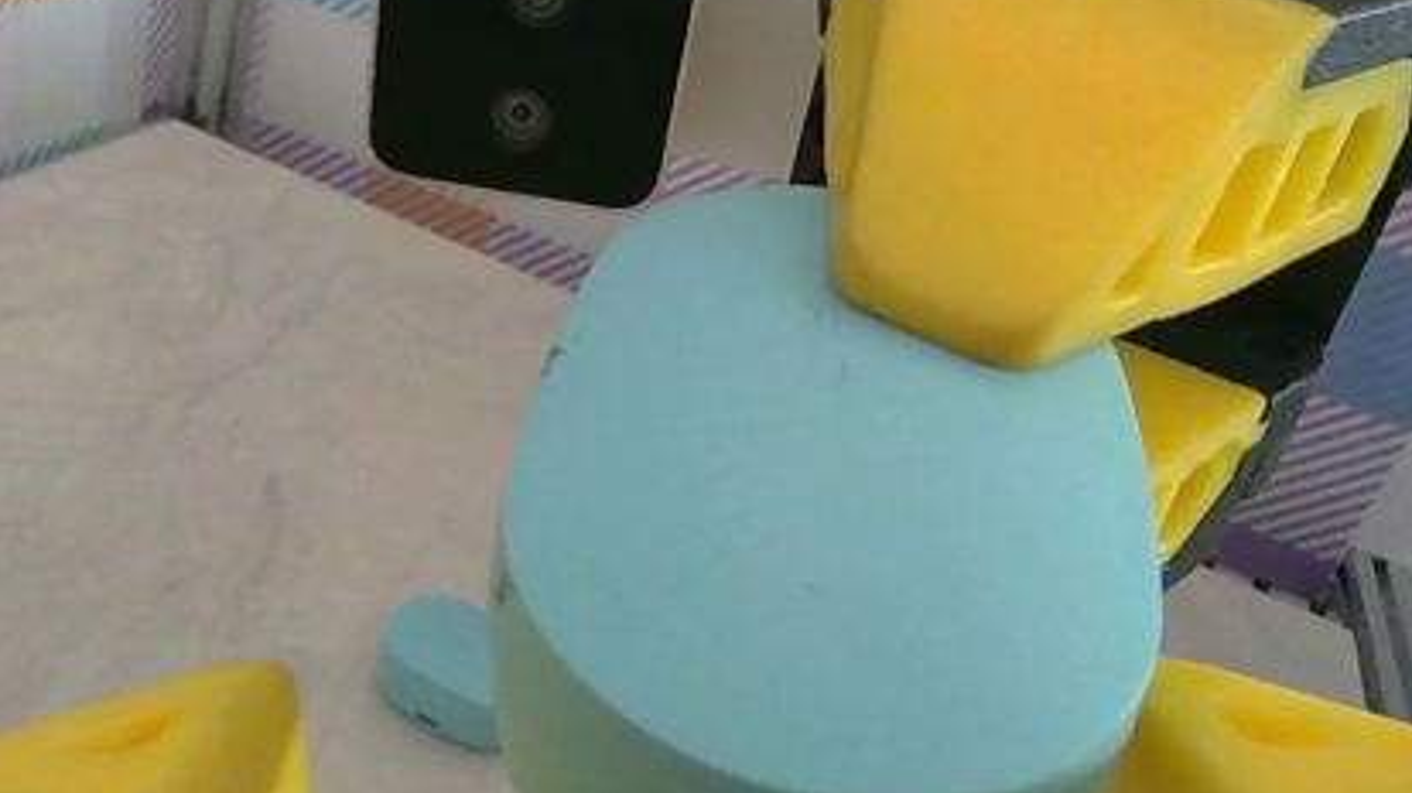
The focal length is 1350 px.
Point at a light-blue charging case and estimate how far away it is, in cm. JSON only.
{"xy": [829, 589], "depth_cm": 7.3}
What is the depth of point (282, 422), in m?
0.57
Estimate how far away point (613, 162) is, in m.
0.18
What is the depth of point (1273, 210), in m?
0.12
